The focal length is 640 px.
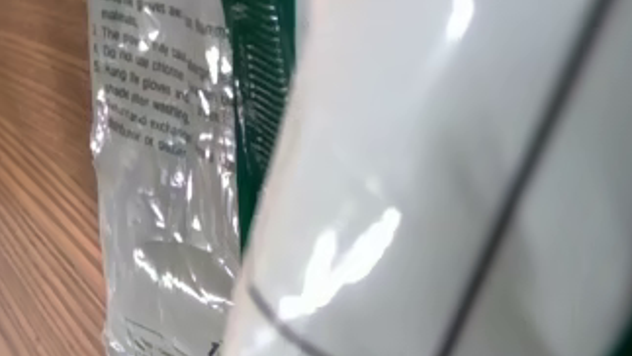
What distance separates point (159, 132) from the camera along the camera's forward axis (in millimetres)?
113

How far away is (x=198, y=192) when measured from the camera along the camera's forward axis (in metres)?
0.11

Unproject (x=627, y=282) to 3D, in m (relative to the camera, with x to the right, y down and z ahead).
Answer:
(0.026, 0.009, 0.053)

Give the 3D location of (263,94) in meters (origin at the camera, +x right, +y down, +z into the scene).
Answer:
(-0.007, -0.012, 0.088)

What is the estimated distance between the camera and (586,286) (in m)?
0.05

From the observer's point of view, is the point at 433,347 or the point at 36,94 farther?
the point at 36,94

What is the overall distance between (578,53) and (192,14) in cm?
6.7

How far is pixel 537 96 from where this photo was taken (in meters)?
0.05

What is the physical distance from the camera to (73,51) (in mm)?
163

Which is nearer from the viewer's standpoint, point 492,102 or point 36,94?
point 492,102

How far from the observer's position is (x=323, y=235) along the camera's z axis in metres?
0.06

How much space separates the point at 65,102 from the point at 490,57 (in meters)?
0.15

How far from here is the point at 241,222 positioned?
0.10m

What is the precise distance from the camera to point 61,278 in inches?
8.53

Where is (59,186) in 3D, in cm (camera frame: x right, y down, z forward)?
(-7.8, 0.2, 19.5)

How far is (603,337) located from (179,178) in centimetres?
7.5

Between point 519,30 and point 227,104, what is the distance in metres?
0.06

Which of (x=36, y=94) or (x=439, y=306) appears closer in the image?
(x=439, y=306)

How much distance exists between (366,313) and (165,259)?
0.220ft

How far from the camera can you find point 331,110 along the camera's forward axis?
0.06m
